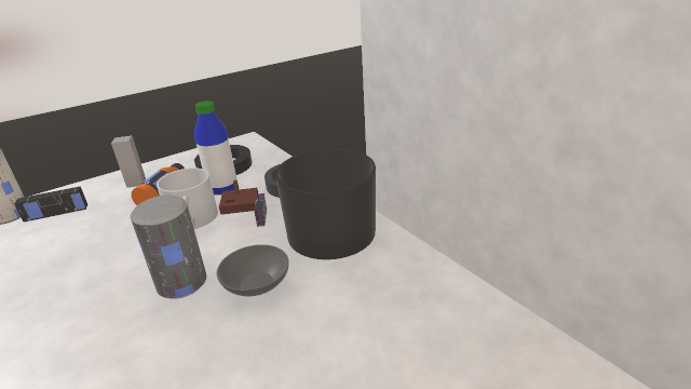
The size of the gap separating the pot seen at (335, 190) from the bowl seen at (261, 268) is 3.3 centimetres.
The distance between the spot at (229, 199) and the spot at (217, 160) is 7.4 centimetres.
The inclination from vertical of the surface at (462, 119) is 0°.
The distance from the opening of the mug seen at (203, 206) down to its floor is 6.3 centimetres.
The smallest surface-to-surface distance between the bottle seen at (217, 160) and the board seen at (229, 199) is 1.6 centimetres.
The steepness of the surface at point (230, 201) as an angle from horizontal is 3°.
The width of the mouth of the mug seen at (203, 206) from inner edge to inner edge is 7.6 centimetres.
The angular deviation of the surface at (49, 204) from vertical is 0°.
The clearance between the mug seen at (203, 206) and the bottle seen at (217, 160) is 3.3 centimetres.
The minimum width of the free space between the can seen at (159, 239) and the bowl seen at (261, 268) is 2.4 centimetres.
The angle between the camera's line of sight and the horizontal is 30°.
